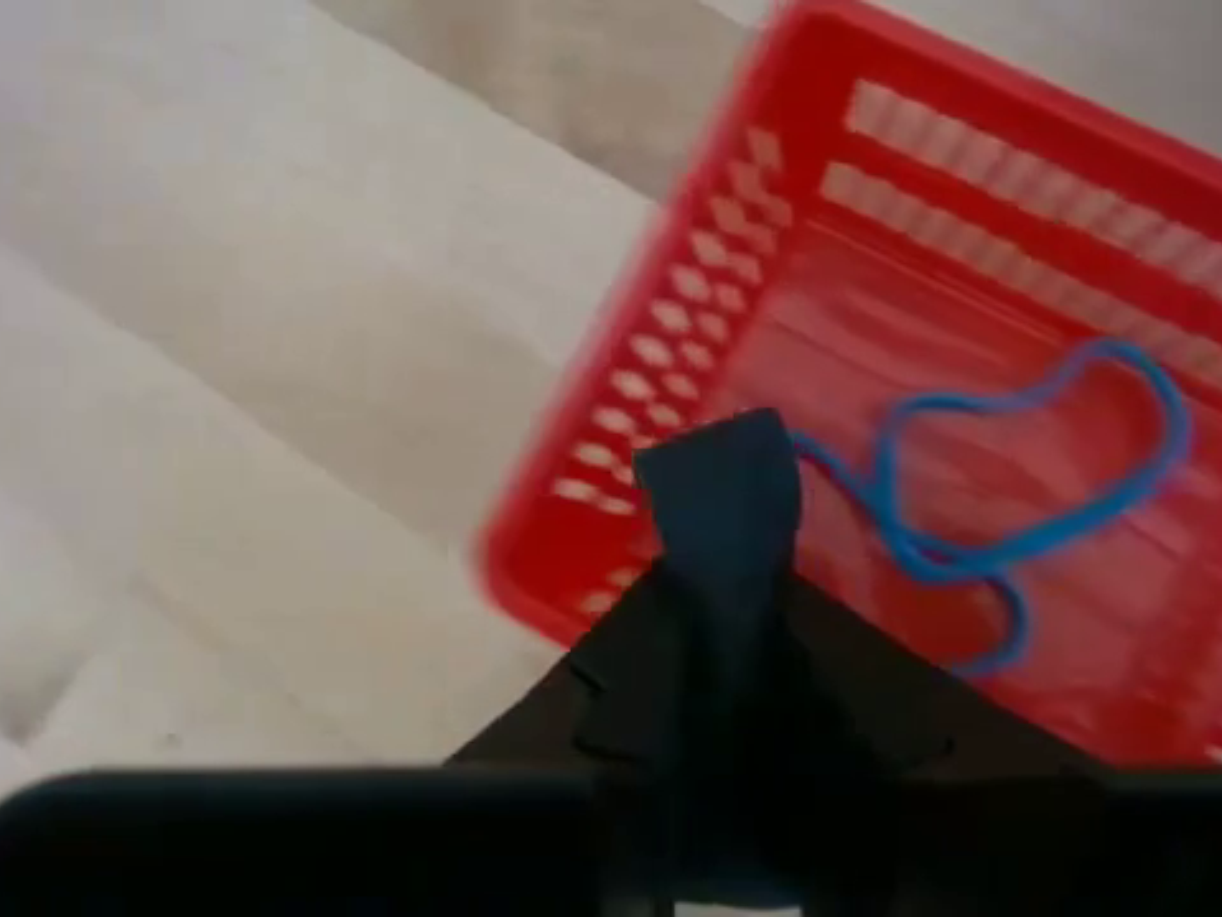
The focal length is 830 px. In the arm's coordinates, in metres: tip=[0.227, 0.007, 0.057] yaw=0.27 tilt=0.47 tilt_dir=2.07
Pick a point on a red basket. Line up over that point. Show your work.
Red basket: pixel (599, 510)
Going straight down, the gripper lands at: (735, 574)
Gap right in the picture ≈ -0.025 m
Gap up in the picture ≈ 0.012 m
Picture right, in the arm's axes = (cos(yaw), sin(yaw)) = (cos(0.27), sin(0.27)) = (0.964, 0.267)
Picture up, in the arm's axes = (-sin(yaw), cos(yaw)) = (-0.267, 0.964)
Move = gap right × picture right + gap up × picture up = -0.025 × (0.964, 0.267) + 0.012 × (-0.267, 0.964) = (-0.027, 0.005) m
Goal = tip + move = (0.227, 0.007) + (-0.027, 0.005) = (0.200, 0.012) m
Distance to move = √((-0.027)² + 0.005²) = 0.027 m
Already lined up (within 0.02 m)? 0.027 ≥ 0.02, so no
